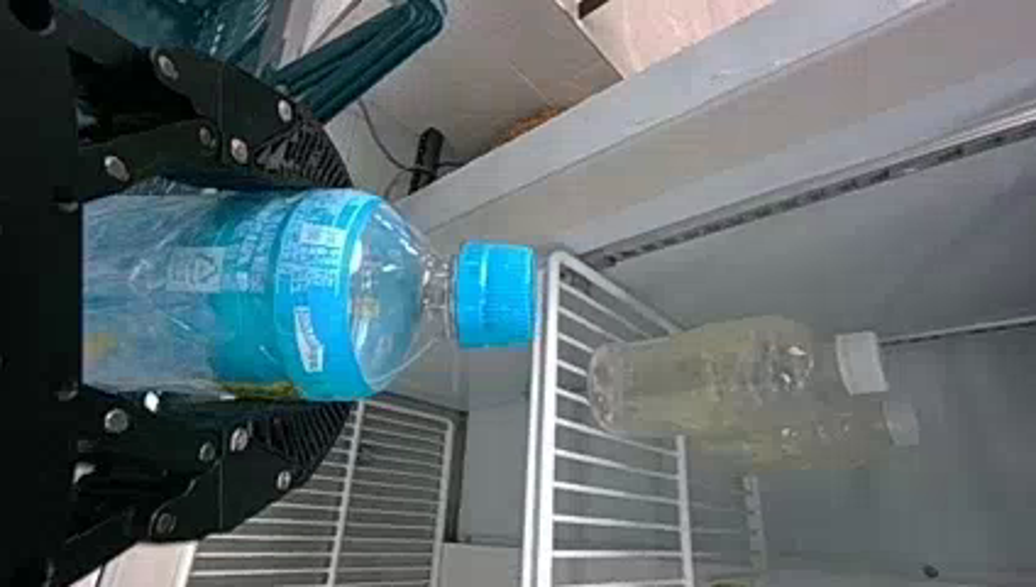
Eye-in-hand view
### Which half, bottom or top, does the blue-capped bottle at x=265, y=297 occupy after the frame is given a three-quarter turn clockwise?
Bottom.

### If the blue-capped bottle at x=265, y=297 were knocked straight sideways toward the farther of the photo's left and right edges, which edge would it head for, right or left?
Right.

